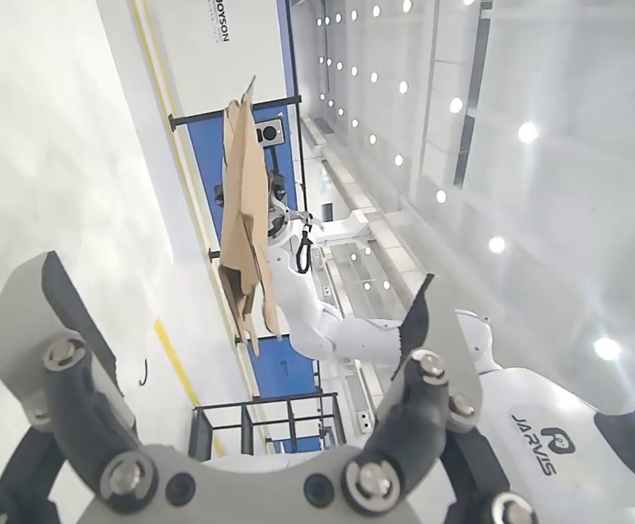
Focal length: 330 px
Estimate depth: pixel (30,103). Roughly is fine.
1 ft
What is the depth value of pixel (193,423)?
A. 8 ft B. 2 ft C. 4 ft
A.
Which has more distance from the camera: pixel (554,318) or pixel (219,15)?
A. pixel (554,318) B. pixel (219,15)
A.
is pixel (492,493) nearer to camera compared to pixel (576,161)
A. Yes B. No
A.
